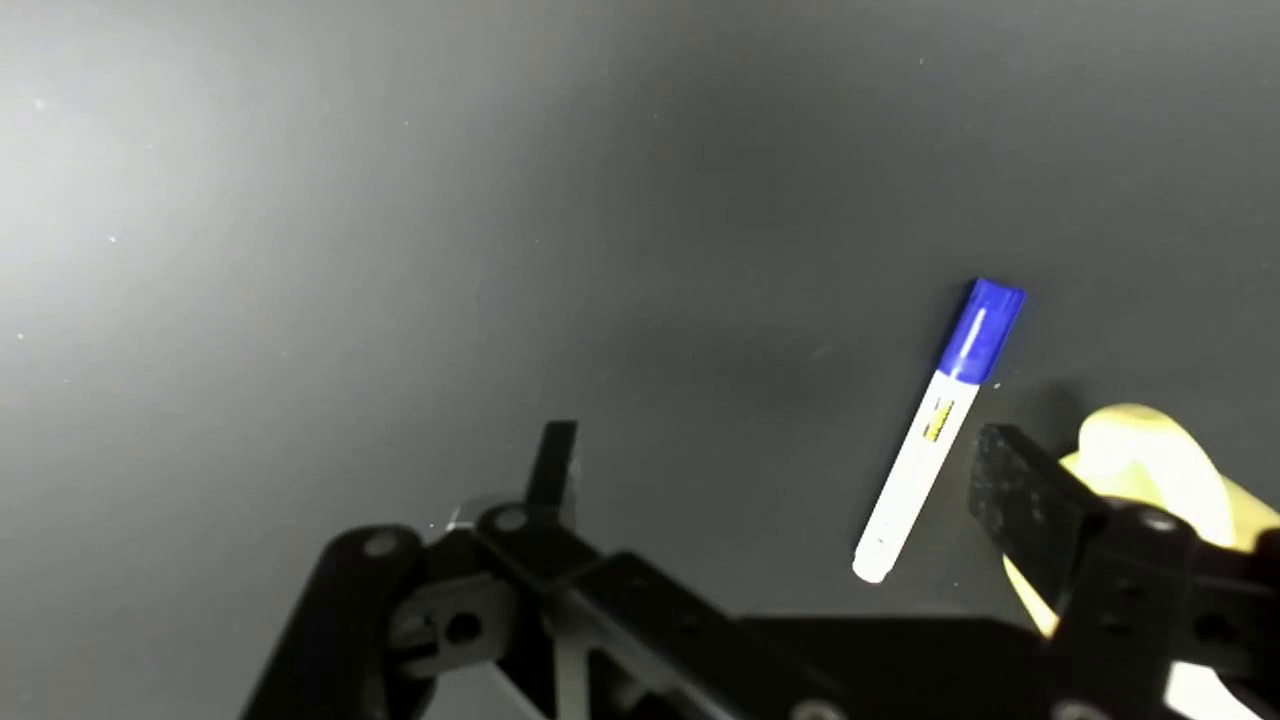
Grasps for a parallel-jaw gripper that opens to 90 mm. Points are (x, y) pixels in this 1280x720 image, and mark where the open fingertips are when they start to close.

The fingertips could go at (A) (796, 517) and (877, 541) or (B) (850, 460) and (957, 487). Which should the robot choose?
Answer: B

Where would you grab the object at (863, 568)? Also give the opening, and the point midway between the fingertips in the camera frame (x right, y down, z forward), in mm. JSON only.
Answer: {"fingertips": [[878, 423], [965, 446]], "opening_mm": 37, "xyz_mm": [110, 28, 291]}

